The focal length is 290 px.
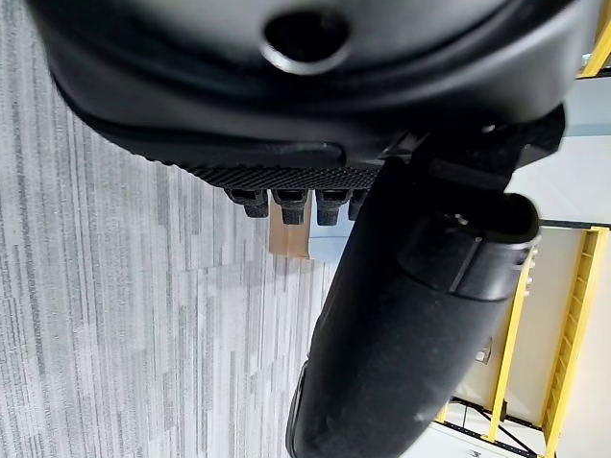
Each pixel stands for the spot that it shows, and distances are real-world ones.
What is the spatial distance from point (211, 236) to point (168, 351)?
321 millimetres

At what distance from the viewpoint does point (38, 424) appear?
542 mm

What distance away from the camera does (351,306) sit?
0.196 feet

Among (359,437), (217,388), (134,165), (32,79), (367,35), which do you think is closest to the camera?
(367,35)

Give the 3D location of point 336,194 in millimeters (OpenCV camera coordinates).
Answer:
(15, -16, 134)

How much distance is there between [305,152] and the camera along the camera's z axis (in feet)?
0.207

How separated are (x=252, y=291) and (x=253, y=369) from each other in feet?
0.999

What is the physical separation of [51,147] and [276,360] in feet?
3.306

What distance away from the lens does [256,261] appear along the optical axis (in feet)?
3.329

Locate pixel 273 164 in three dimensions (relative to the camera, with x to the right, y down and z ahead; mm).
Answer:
(-8, -15, 70)

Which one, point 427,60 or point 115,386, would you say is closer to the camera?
point 427,60

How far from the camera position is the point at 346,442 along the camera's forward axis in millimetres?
67

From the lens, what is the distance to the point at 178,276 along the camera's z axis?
2.518 ft

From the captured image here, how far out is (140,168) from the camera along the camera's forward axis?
656 millimetres

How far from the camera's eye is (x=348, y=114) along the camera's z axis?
0.053 m

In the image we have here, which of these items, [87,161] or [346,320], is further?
[87,161]

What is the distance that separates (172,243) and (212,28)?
766 millimetres

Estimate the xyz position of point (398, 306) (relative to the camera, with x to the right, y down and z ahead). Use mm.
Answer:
(18, 15, 54)

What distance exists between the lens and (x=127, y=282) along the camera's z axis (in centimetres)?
66.2

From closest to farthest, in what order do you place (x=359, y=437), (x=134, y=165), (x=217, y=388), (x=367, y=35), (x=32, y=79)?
(x=367, y=35)
(x=359, y=437)
(x=32, y=79)
(x=134, y=165)
(x=217, y=388)

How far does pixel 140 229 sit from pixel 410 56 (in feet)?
2.407

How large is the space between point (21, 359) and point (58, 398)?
11.2cm

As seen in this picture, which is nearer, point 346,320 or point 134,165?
point 346,320
